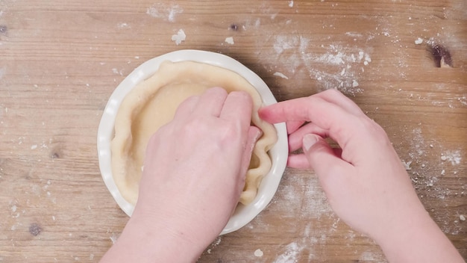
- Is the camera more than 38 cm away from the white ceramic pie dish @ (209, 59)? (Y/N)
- Y.
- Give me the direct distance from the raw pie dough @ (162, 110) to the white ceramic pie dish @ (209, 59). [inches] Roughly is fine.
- 3 in.
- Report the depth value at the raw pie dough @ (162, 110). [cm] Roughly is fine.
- 65 cm.
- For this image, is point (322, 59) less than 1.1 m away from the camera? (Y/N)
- Y.
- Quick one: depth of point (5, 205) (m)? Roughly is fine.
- 0.68 m.
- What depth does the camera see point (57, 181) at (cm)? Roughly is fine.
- 68 cm.
